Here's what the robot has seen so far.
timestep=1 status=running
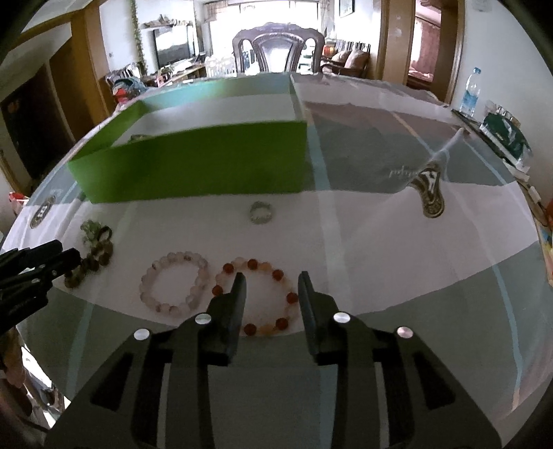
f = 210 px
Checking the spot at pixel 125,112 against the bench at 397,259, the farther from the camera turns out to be the spot at pixel 125,112.
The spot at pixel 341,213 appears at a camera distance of 0.185 m.
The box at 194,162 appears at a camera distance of 0.172 m.
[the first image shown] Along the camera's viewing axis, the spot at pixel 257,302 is 0.137 m out.
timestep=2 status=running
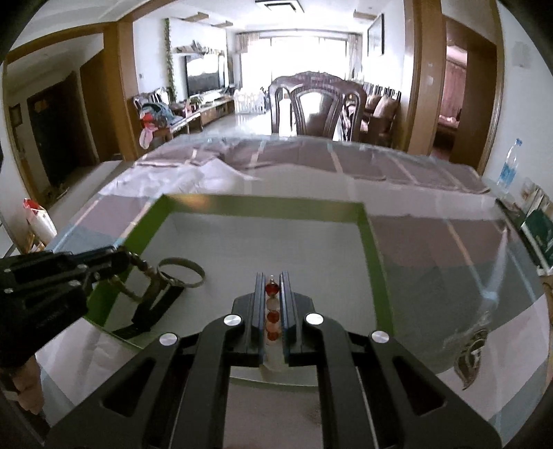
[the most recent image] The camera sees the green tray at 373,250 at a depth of 0.199 m.
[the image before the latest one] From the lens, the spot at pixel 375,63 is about 1.528 m away.
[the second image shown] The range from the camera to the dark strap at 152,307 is 0.201 m.
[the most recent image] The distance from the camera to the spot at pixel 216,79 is 4.067 m.
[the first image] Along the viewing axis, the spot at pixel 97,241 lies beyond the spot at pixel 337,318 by 0.090 m.
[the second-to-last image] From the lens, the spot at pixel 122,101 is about 2.027 m away.
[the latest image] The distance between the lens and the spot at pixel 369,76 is 3.262 m.
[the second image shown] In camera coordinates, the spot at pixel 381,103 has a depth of 2.071 m.
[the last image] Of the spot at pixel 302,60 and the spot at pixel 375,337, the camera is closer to the spot at pixel 375,337.
